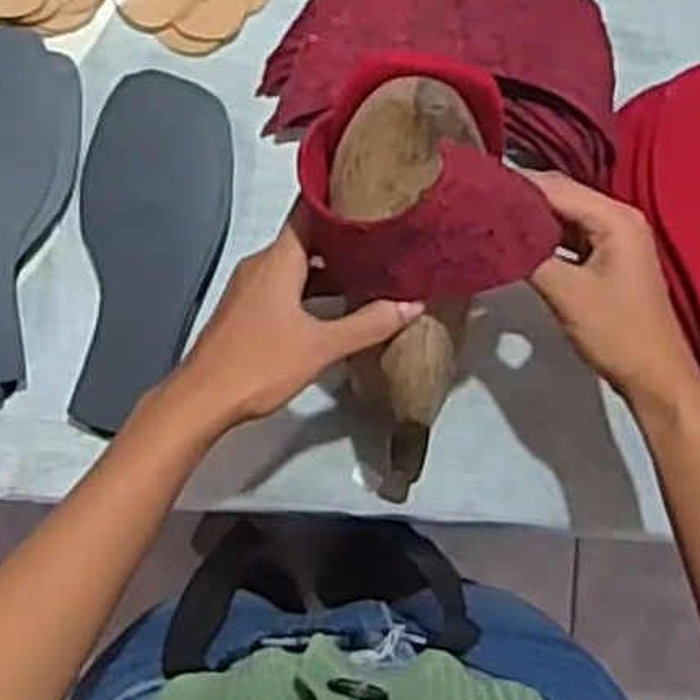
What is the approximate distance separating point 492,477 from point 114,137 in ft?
0.991

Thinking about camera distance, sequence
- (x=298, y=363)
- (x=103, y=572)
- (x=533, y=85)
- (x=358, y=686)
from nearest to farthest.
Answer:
(x=358, y=686) → (x=103, y=572) → (x=298, y=363) → (x=533, y=85)

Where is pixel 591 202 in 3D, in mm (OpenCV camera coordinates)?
(115, -70, 534)

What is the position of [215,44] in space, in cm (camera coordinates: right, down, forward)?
(-8.3, -18.7, 67.2)

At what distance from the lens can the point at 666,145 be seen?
63.2 centimetres

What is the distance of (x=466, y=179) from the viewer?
46.5cm

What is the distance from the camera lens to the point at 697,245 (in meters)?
0.622

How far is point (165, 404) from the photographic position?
1.642 ft

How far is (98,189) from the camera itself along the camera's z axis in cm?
64.6

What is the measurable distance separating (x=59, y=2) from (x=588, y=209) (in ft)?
1.150

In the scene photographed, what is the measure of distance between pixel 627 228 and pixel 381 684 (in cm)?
25.2

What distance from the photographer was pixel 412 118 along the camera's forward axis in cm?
47.4

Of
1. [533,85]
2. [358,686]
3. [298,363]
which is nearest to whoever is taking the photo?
[358,686]

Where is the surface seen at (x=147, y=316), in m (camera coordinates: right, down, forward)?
(-0.120, -0.020, 0.644)

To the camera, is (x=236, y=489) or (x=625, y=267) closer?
(x=625, y=267)

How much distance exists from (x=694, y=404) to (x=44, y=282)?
37.5 centimetres

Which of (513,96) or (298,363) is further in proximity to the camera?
(513,96)

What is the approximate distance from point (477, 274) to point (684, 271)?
0.575ft

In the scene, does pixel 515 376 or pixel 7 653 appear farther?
pixel 515 376

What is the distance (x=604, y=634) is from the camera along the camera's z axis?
1368 millimetres

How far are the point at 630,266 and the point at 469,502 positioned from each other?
198 mm

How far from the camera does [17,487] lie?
643 millimetres

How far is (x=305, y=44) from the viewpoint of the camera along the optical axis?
2.095 ft
